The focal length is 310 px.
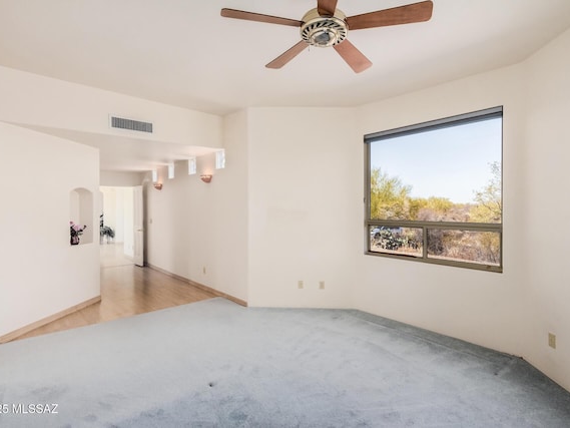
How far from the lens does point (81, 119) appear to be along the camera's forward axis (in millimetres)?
3700

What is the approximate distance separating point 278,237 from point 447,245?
2192 mm

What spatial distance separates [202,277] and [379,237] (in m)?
3.23

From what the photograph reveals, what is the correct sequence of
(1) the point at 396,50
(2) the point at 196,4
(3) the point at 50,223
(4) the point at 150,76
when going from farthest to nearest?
1. (3) the point at 50,223
2. (4) the point at 150,76
3. (1) the point at 396,50
4. (2) the point at 196,4

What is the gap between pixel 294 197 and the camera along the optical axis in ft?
14.9

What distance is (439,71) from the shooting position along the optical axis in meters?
3.19

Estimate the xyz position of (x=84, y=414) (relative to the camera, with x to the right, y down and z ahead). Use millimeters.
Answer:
(-1367, 1370, 2183)

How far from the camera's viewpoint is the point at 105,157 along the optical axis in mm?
5536

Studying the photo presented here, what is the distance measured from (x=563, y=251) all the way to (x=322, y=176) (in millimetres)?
2750

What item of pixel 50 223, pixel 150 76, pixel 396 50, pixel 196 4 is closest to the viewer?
pixel 196 4

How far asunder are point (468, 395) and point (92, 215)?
5349mm

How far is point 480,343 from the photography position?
3.21 m

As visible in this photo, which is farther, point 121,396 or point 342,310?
point 342,310

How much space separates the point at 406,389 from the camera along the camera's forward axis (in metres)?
2.45

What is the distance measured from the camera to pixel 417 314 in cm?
373

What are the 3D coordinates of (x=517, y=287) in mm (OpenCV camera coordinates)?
(2253, 709, 2990)

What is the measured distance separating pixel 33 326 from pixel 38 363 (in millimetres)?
1148

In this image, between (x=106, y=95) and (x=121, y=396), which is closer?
(x=121, y=396)

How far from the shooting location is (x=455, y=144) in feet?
11.4

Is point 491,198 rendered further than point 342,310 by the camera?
No

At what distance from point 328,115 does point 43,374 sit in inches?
165

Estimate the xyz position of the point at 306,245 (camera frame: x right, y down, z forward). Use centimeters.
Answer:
(31, 45, 450)

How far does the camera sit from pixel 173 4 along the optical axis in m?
2.21
